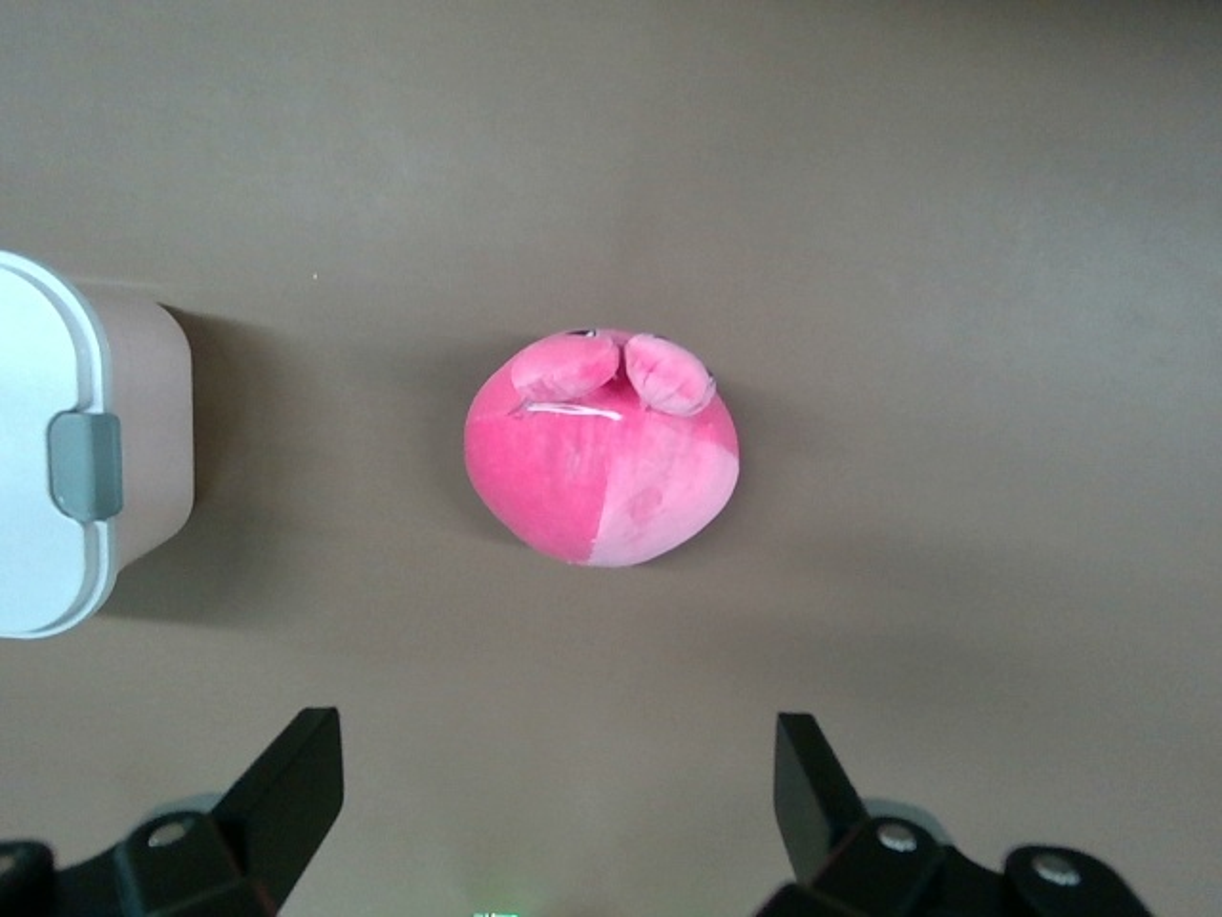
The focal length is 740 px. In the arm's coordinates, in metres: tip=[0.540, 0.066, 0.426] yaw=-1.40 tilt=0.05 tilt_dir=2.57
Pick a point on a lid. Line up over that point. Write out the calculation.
Lid: pixel (62, 457)
Where the gripper would land: (609, 487)
Error right in the picture: about -0.333 m
Error up in the picture: about 0.024 m
Picture right, in the arm's axes = (cos(yaw), sin(yaw)) = (cos(-1.40), sin(-1.40)) = (0.170, -0.985)
Picture up, in the arm's axes = (-sin(yaw), cos(yaw)) = (0.985, 0.170)
Move = error right * picture right + error up * picture up = -0.333 * (0.170, -0.985) + 0.024 * (0.985, 0.170) = (-0.033, 0.332) m
Goal = tip + move = (0.540, 0.066) + (-0.033, 0.332) = (0.507, 0.398) m
Distance to move = sqrt((-0.033)^2 + 0.332^2) = 0.334 m
Lined up to begin with (within 0.02 m)? 0.334 >= 0.02, so no
